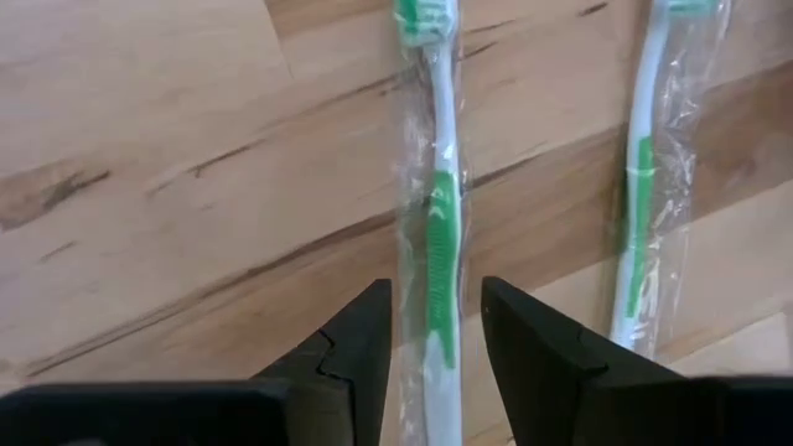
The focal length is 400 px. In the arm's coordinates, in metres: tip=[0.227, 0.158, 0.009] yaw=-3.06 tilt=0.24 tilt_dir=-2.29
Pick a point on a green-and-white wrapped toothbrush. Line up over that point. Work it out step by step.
Green-and-white wrapped toothbrush: pixel (436, 211)
Spot straight below the gripper: (431, 274)
Offset right in the picture: about 0.002 m
Offset up in the picture: about 0.020 m
Picture right, in the arm's axes = (cos(yaw), sin(yaw)) = (cos(-3.06), sin(-3.06)) = (-0.997, -0.082)
Picture up, in the arm's axes = (-sin(yaw), cos(yaw)) = (0.082, -0.997)
Move = offset right * picture right + offset up * picture up = 0.002 * (-0.997, -0.082) + 0.020 * (0.082, -0.997) = (0.000, -0.020) m
New position = tip + move = (0.227, 0.158) + (0.000, -0.020) = (0.227, 0.138) m
Length of the move = sqrt(0.000^2 + (-0.020)^2) = 0.02000 m
Lined up before moving (within 0.02 m)? 0.02000 >= 0.02, so no
